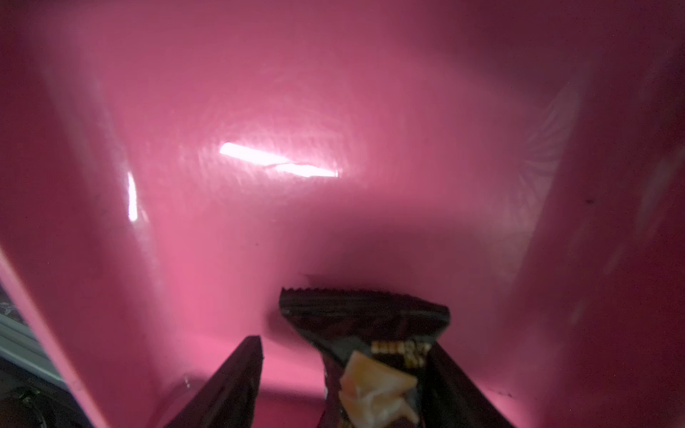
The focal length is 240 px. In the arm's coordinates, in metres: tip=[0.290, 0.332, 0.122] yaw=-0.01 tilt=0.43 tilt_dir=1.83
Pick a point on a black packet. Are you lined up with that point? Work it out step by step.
Black packet: at (374, 332)
Going straight down, the gripper lands at: (338, 347)
Offset right in the picture ≈ 0.014 m
Offset up in the picture ≈ 0.016 m
Picture right, in the arm's axes = (cos(yaw), sin(yaw)) = (cos(-0.01), sin(-0.01)) = (1.000, -0.010)
Picture up, in the arm's axes = (-sin(yaw), cos(yaw)) = (0.010, 1.000)
Move = offset right · picture right + offset up · picture up = 0.014 · (1.000, -0.010) + 0.016 · (0.010, 1.000) = (0.014, 0.016) m
Goal = tip + move = (0.290, 0.332) + (0.014, 0.016) = (0.304, 0.348) m
Distance to move = √(0.014² + 0.016²) = 0.021 m
Lined up (within 0.02 m)? 0.021 ≥ 0.02, so no
